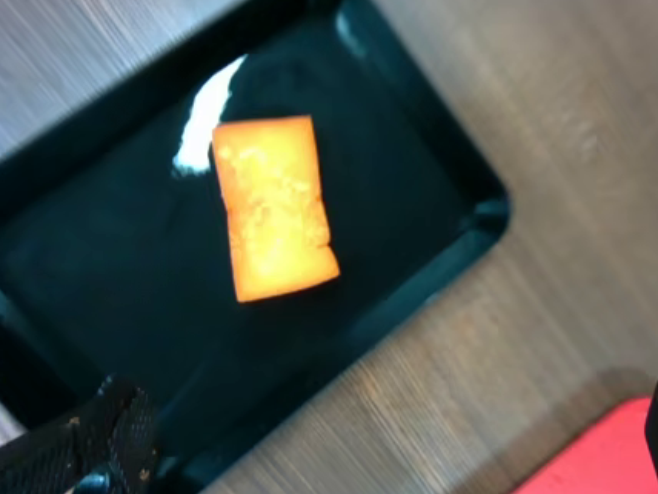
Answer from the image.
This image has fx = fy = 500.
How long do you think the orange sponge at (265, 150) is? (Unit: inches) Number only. 3.6
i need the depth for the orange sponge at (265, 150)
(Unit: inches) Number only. 10.3
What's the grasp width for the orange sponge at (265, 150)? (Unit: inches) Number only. 1.9
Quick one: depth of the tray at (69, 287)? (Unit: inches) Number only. 10.6
